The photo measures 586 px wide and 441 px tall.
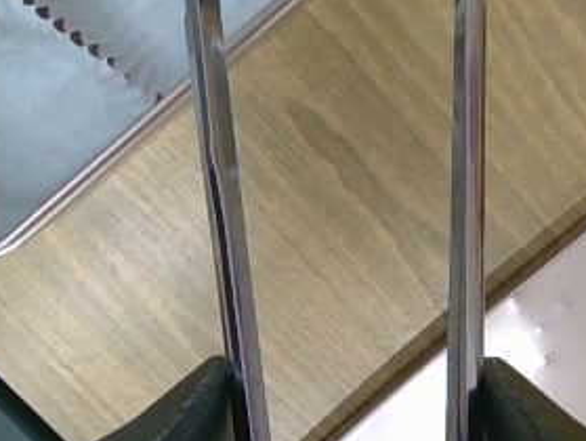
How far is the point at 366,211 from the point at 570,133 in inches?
2.77

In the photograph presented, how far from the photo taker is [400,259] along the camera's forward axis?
27.1 cm

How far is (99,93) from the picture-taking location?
245mm

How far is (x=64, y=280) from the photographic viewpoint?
10.76 inches

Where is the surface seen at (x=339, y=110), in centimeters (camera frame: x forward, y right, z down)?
(26.4, 1.5, -3.4)

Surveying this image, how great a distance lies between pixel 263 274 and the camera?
27.3 centimetres

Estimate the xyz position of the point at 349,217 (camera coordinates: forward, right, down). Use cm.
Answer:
(26.9, 1.9, -0.1)

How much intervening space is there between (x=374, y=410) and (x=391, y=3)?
5.17 inches

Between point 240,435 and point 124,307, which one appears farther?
point 124,307

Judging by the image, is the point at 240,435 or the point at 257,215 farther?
the point at 257,215

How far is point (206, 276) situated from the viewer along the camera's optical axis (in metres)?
0.273

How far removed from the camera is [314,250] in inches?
10.67

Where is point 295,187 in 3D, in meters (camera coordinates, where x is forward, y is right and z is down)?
(0.268, 0.001, -0.010)

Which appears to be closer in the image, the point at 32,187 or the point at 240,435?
the point at 240,435

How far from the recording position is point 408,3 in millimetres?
259

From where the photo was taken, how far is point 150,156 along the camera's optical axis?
267 mm

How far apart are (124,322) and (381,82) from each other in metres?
0.114

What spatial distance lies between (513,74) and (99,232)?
14.1 centimetres

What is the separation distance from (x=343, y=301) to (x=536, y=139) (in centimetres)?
8.2

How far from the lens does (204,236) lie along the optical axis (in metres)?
0.271

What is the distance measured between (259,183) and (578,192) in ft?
0.343
